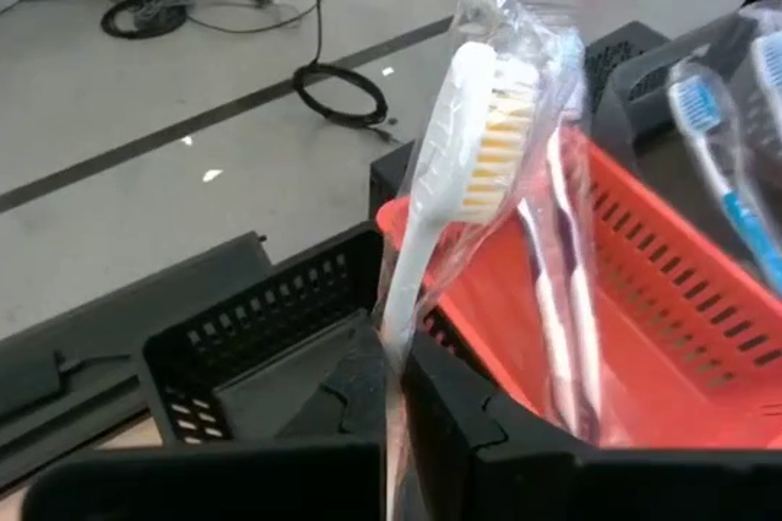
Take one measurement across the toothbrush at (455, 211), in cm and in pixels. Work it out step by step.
Real size ~ 1.5 cm
Edge pixels: (410, 197), (487, 222)
Size in pixels = sqrt((487 - 410)**2 + (222 - 197)**2) = 81 px
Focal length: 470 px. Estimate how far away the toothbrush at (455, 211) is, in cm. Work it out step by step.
Depth = focal length * real size / size in pixels = 470 * 1.5 / 81 = 8.7 cm
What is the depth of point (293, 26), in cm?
177.0
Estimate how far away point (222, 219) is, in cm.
131.0
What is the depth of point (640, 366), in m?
0.218
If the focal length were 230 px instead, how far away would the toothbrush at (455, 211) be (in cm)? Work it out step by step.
Depth = focal length * real size / size in pixels = 230 * 1.5 / 81 = 4.3 cm
